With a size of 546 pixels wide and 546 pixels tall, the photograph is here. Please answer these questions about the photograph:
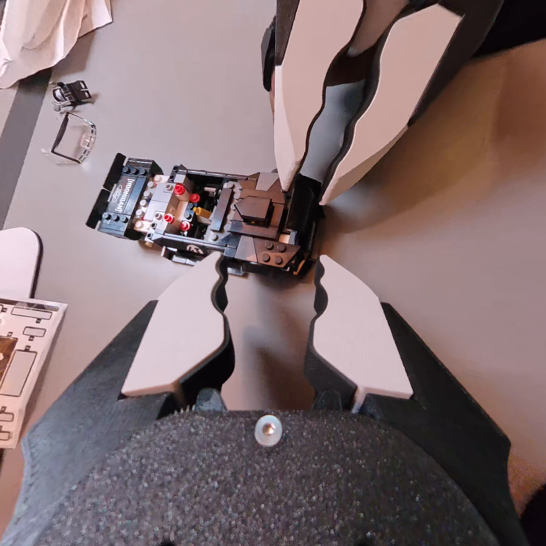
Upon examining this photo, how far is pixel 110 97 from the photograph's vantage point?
0.812 ft

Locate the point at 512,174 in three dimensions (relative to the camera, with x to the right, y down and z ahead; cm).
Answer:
(16.1, -6.6, 15.4)

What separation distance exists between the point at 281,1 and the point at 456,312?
0.596 ft

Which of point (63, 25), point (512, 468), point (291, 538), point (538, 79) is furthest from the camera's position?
point (63, 25)

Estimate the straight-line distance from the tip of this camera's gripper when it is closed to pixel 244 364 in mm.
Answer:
75

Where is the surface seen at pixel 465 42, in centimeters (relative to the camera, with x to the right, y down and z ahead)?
(8.5, -10.2, 10.1)

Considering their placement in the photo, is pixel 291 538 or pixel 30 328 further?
pixel 30 328

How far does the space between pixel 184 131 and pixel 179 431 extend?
24.6cm

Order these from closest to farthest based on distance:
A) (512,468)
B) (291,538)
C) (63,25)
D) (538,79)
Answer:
1. (291,538)
2. (512,468)
3. (538,79)
4. (63,25)

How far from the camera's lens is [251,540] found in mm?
36

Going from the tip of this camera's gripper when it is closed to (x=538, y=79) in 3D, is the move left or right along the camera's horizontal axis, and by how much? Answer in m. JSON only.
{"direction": "right", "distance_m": 0.195}

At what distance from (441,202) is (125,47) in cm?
37.2

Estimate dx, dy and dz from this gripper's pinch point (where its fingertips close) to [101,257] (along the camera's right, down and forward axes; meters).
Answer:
(-0.148, -0.004, 0.055)

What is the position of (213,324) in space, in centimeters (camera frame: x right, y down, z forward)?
(-2.1, 1.8, 8.0)

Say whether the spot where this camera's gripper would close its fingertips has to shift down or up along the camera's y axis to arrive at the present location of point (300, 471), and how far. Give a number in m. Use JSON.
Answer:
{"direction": "down", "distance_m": 0.047}

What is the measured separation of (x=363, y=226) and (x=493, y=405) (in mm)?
126

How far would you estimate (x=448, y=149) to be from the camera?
0.167 metres

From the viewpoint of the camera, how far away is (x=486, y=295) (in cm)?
14.0

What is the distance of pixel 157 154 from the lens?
0.709 ft

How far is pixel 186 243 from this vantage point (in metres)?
0.158

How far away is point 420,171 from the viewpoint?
16.7 cm

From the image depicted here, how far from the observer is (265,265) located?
0.467ft

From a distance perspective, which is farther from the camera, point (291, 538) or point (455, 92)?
point (455, 92)

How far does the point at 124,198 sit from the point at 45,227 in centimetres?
11.3

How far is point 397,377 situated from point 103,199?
21.5cm

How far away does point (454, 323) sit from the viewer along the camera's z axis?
13.9 cm

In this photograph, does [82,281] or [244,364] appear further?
[82,281]
